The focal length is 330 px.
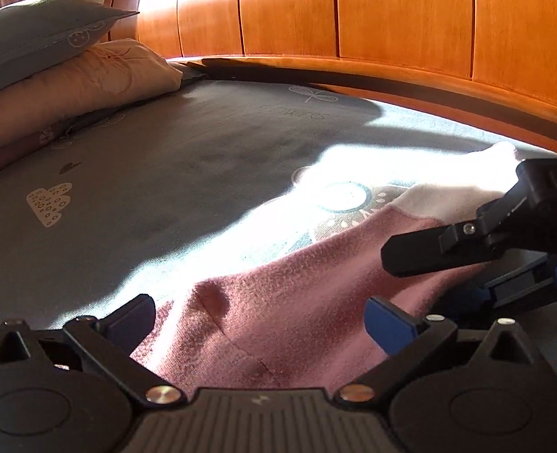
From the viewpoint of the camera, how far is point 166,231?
298mm

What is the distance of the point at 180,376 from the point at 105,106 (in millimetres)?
663

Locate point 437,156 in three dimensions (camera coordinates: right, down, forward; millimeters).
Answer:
(196, -84, 365)

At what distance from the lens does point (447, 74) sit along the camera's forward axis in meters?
0.454

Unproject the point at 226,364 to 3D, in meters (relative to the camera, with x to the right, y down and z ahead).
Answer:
(-0.029, 0.079, 0.176)

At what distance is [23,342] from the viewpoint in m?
0.067

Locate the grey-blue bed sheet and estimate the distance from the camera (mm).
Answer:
(153, 187), 364 mm

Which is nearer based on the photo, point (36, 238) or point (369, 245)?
point (369, 245)

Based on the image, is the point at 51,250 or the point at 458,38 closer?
the point at 51,250

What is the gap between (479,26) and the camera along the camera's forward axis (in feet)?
1.222

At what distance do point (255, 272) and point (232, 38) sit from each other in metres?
0.691

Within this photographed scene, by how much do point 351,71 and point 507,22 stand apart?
1.002 feet

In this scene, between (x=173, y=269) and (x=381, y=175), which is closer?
(x=173, y=269)

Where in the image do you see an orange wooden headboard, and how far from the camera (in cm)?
(397, 10), 44.9 cm

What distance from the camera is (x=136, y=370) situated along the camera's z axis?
0.068 meters

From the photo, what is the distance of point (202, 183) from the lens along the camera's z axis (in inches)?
14.35

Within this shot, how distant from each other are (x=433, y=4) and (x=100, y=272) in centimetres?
59.2

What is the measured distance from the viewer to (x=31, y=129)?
53.1cm

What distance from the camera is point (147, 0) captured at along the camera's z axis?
871 mm

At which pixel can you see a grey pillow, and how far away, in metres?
(21, 41), 0.424 metres
